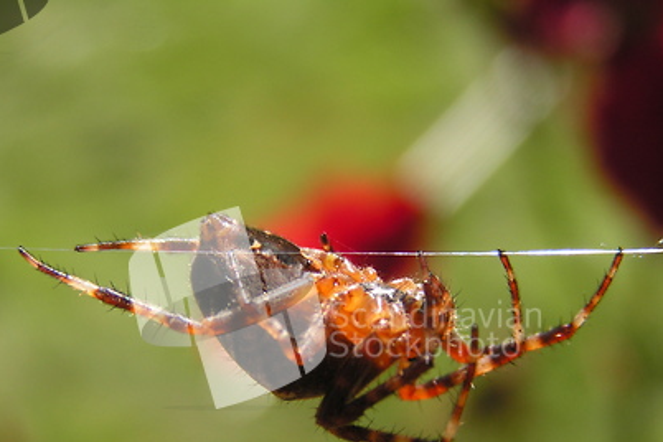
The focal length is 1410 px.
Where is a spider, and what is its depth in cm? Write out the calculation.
Location: (340, 324)
Edges: (18, 249), (568, 338)
Span in the image = √((568 − 18)² + (338 − 249)²) = 557 px
True span ≈ 3.1 cm
Distance = focal length × true span / span in the image = 1410 × 3.1 / 557 = 7.8 cm
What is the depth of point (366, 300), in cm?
7.9
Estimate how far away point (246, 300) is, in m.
0.074
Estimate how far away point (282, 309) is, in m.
0.075
